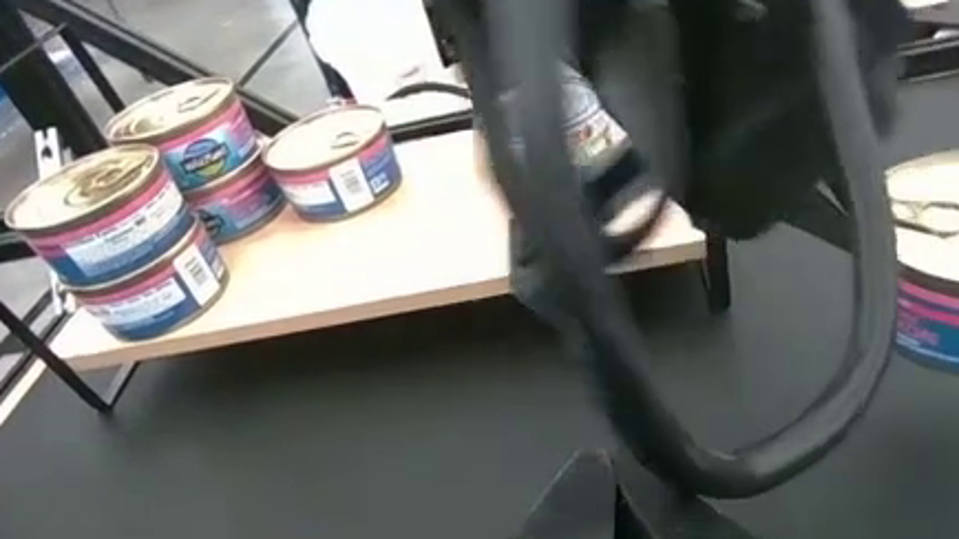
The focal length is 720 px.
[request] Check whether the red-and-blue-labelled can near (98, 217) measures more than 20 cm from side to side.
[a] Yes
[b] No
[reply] [b]
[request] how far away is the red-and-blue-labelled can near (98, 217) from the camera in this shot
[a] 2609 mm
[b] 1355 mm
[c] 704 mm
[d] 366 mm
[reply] [d]
